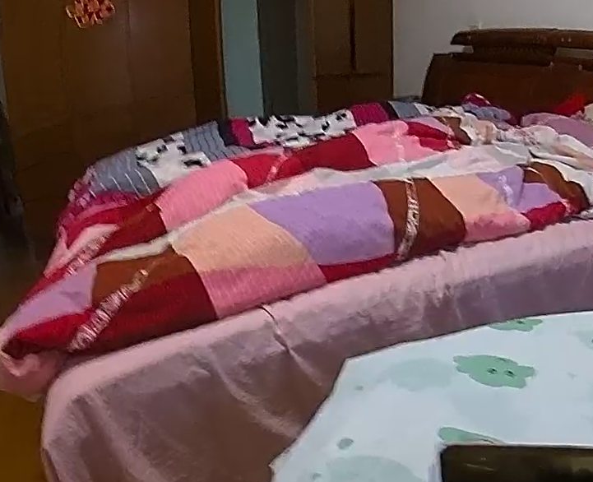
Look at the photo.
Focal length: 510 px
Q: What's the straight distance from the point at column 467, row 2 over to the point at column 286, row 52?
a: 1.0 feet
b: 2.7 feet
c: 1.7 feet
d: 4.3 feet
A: d
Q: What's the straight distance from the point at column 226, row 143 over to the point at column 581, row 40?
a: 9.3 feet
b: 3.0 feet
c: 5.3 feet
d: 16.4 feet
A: c
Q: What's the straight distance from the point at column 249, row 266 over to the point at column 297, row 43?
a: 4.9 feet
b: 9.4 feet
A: b
